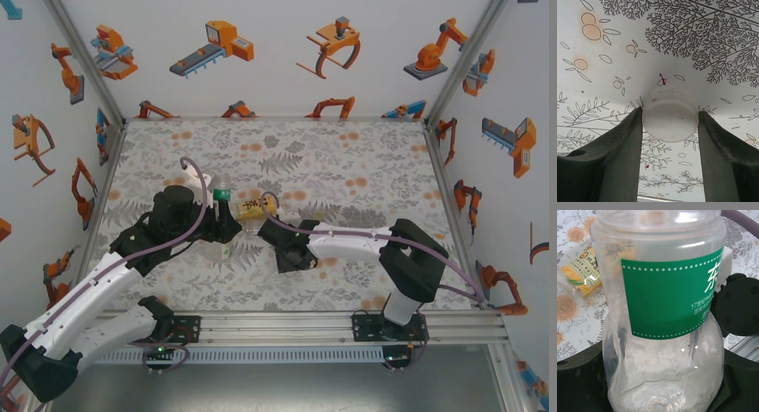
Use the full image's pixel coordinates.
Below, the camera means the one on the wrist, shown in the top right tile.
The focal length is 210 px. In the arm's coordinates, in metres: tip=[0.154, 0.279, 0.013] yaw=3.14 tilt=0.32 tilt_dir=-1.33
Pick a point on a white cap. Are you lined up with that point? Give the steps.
White cap: pixel (668, 110)
Going straight down, the gripper lands at: (671, 114)
Gap right in the picture ~ 0.000 m
Gap up in the picture ~ 0.014 m
Picture right, in the arm's axes = (cos(yaw), sin(yaw)) = (cos(3.14), sin(3.14)) = (-1.000, 0.002)
Picture up, in the arm's axes = (-sin(yaw), cos(yaw)) = (-0.002, -1.000)
Move = gap right * picture right + gap up * picture up = 0.000 * (-1.000, 0.002) + 0.014 * (-0.002, -1.000) = (0.000, -0.014) m
Goal = tip + move = (0.154, 0.279) + (0.000, -0.014) = (0.154, 0.265) m
Length of the move = sqrt(0.000**2 + (-0.014)**2) = 0.014 m
Lined up (within 0.02 m)? 0.014 < 0.02, so yes
